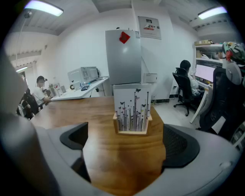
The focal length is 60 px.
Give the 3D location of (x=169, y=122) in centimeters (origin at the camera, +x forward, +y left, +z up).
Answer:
(95.9, -96.7, -51.5)

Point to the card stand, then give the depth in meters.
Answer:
(132, 115), 0.152 meters

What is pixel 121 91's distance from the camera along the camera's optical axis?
14.3 centimetres

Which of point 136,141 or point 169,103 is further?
point 169,103

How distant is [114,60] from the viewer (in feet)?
2.507

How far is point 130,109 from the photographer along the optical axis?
149 mm

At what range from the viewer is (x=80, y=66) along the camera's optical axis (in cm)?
130.5

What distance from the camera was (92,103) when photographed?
347 mm

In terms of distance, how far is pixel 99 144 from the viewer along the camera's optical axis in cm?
13.6

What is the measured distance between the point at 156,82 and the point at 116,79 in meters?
1.010

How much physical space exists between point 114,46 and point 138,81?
65.8 centimetres

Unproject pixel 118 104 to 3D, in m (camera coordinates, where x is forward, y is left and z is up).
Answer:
(0.153, 0.013, -0.019)

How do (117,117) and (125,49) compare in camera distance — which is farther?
(125,49)

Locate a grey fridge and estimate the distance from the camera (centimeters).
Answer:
(123, 61), 79.0 centimeters

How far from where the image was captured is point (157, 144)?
12.2 cm

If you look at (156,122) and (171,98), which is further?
(171,98)

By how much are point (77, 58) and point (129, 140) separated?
2.078 meters

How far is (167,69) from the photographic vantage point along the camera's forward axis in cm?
114.0

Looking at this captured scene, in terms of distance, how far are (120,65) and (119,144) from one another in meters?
0.909
